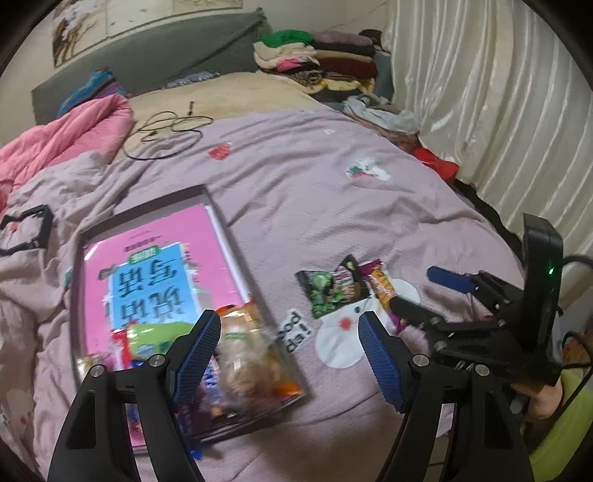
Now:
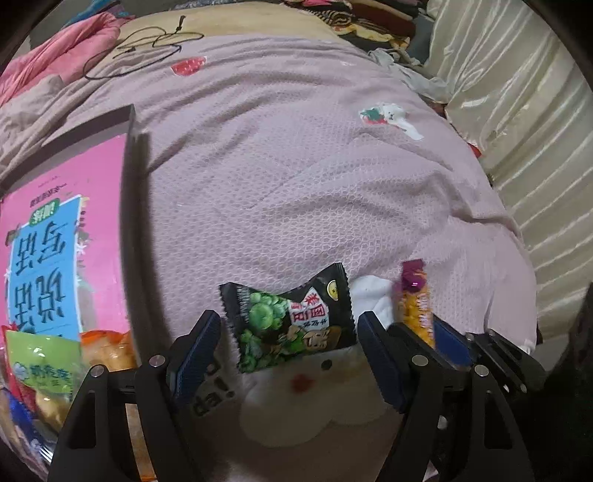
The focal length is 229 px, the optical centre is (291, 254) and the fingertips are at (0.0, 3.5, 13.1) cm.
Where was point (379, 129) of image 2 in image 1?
[360, 180]
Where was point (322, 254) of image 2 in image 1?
[342, 253]
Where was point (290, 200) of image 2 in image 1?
[319, 231]
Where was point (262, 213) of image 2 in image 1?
[306, 240]
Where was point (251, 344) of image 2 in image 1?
[317, 297]
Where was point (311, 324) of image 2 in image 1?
[344, 281]
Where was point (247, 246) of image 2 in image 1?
[303, 256]
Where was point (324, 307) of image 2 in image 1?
[348, 272]
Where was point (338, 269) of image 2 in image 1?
[350, 257]
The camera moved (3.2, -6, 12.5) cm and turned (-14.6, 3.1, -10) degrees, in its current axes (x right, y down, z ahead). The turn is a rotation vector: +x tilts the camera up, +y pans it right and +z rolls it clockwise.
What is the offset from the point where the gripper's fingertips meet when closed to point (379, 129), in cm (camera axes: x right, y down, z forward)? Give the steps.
Same point in image 1: (360, 180)
Lens distortion: too large to triangulate
Depth by eye: about 20.3 cm
Right of the camera: about 9.2 cm
Down from the camera: about -13.1 cm
Offset = (right, down, depth) - fingertips = (9.2, -13.1, 20.3) - (0.0, 3.5, 13.1) = (9.2, -16.6, 7.2) cm
Between the fingers? no
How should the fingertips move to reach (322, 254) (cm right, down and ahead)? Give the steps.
Same point in image 1: (342, 253)
Lens distortion: small
With the camera's turn undone = (342, 253) rotated by (14.6, -3.1, 10) degrees = (335, 202)
Disparity in y = 202 - 254 = -52 px
Pixels from centre = 202 - 254 = -52 px
Depth = (focal length * move down - pixels from centre * move ahead) / disparity = (229 * (-6) - (-52) * 12.5) / (-52) = (-1374 - (-650)) / (-52) = -724 / (-52) = 13.9 cm
Right of the camera = (x - centre x) * depth / focal length = (322 - 291) * 13.9 / 229 = 1.9 cm
Down from the camera = (y - centre y) * depth / focal length = (254 - 254) * 13.9 / 229 = 0.0 cm
Offset = (right, down, depth) - fingertips = (1.9, 0.0, 13.9) - (0.0, 3.5, 13.1) = (1.9, -3.5, 0.8) cm
Between the fingers? no
